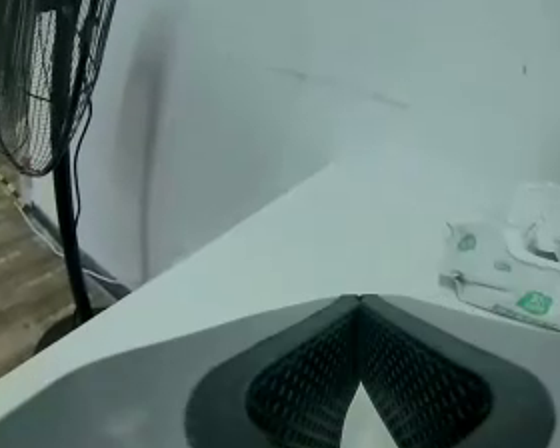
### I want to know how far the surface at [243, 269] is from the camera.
25.2 centimetres

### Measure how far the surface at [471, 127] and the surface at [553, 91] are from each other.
14.4 centimetres

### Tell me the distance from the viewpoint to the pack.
21.9 centimetres

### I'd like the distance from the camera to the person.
Not in frame

